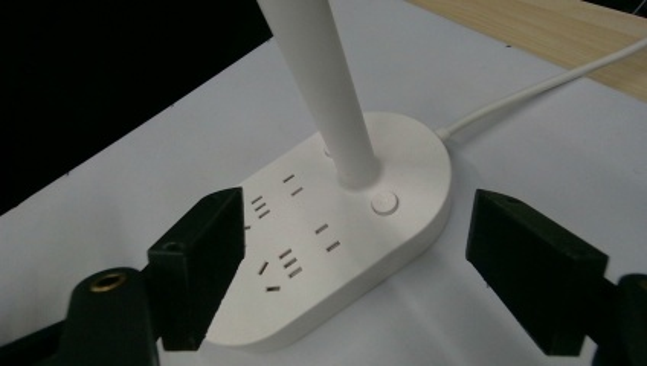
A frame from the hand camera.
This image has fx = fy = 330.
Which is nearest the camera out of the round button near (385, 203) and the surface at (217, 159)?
It's the round button near (385, 203).
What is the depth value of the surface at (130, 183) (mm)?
311mm, roughly.
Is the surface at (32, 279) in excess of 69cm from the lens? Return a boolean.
false
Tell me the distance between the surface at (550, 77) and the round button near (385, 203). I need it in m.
Roughly 0.158m in a straight line.
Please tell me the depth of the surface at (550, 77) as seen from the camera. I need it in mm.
Roughly 229mm.
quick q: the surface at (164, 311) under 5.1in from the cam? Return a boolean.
true
